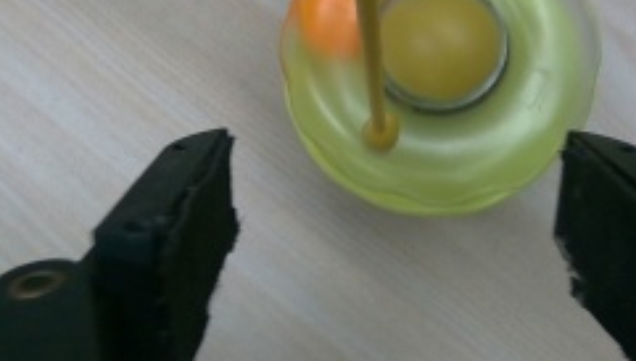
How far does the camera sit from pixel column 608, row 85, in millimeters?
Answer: Roughly 196 millimeters.
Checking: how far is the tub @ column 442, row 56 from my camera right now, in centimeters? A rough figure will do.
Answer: Maybe 15 centimeters.
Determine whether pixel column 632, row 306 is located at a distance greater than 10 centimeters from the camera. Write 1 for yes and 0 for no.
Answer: 0
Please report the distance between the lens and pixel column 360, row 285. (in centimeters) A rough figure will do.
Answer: Depth: 20 centimeters.
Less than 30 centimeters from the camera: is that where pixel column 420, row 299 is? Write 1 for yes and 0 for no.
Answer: 1
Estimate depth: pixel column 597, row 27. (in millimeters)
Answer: 196 millimeters, roughly.
